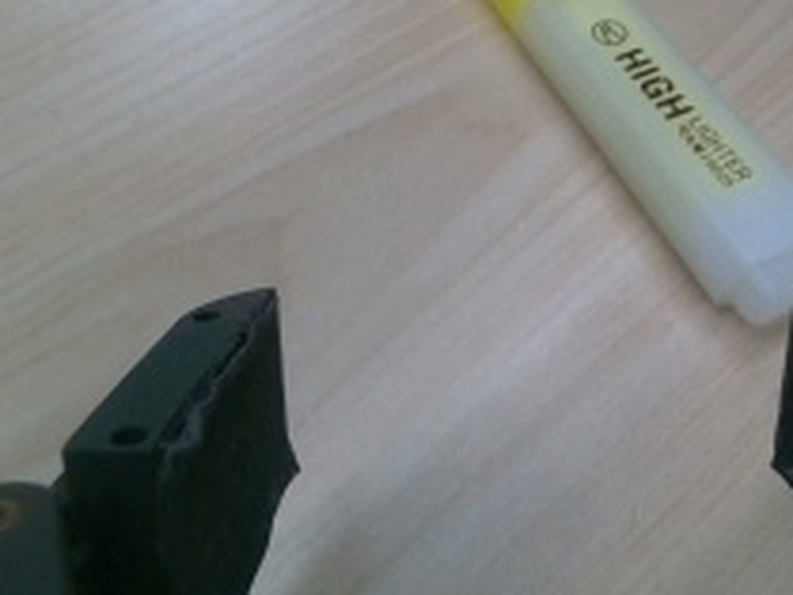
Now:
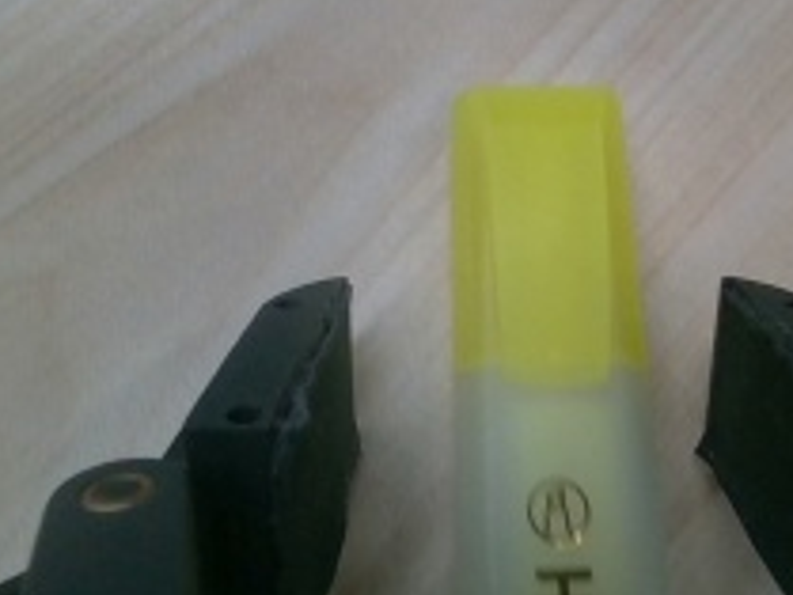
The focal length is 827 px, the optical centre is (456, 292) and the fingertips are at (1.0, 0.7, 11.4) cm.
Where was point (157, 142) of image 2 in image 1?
[363, 142]
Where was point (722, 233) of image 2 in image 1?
[783, 251]
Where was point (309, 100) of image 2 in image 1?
[476, 127]
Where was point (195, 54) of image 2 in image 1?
[394, 89]
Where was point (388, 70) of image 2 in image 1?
[535, 113]
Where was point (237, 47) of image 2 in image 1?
[424, 87]
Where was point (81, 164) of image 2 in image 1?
[307, 151]
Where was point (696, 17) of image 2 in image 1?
[770, 100]
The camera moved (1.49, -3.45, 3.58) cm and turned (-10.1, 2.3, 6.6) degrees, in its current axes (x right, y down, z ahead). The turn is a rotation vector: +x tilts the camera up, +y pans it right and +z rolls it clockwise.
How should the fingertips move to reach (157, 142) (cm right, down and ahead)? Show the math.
Same point in image 1: (363, 142)
Lens distortion: small
Without the rotation = (363, 142) rotated by (10.1, -2.3, -6.6) degrees = (298, -2)
Disparity in y = -2 − 142 = -144 px
Pixels from centre = -2 − 292 = -294 px
Depth = (focal length × move down − pixels from centre × move ahead) ÷ disparity = (827 × (-3.45) − (-294) × 3.58) ÷ (-144) = (-2853.15 − (-1052.52)) ÷ (-144) = -1800.63 ÷ (-144) = 12.5 cm
Right of the camera = (x − centre x) × depth ÷ focal length = (157 − 456) × 12.5 ÷ 827 = -4.5 cm
Down from the camera = (y − centre y) × depth ÷ focal length = (142 − 292) × 12.5 ÷ 827 = -2.3 cm
Offset = (right, down, depth) − fingertips = (-4.5, -2.3, 12.5) − (1.0, 0.7, 11.4) = (-5.5, -3.0, 1.1) cm
Would the fingertips close on that exact spot? no
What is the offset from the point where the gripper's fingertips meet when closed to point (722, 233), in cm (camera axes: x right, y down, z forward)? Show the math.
Same point in image 1: (783, 251)
Lens distortion: small
Without the rotation = (783, 251) rotated by (10.1, -2.3, -6.6) degrees = (738, 68)
Disparity in y = 68 − 233 = -165 px
Pixels from centre = 68 − 292 = -224 px
Depth = (focal length × move down − pixels from centre × move ahead) ÷ disparity = (827 × (-3.45) − (-224) × 3.58) ÷ (-165) = (-2853.15 − (-801.92)) ÷ (-165) = -2051.23 ÷ (-165) = 12.4 cm
Right of the camera = (x − centre x) × depth ÷ focal length = (722 − 456) × 12.4 ÷ 827 = 4.0 cm
Down from the camera = (y − centre y) × depth ÷ focal length = (233 − 292) × 12.4 ÷ 827 = -0.9 cm
Offset = (right, down, depth) − fingertips = (4.0, -0.9, 12.4) − (1.0, 0.7, 11.4) = (3.0, -1.6, 1.0) cm
Would the fingertips close on that exact spot? maybe
